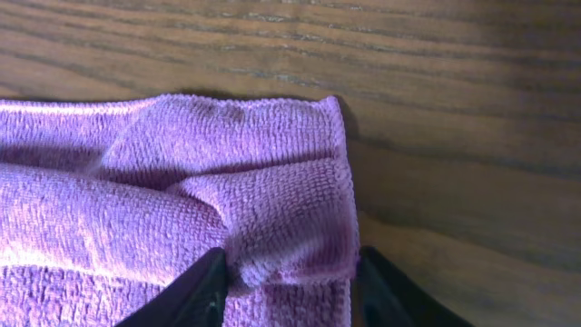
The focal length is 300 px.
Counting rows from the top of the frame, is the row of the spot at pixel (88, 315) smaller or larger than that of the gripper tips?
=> larger
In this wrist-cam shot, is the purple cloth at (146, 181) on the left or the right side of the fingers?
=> left
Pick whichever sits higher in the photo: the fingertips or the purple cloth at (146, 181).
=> the purple cloth at (146, 181)
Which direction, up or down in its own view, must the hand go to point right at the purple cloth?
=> up
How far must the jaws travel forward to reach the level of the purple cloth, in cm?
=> 2.6
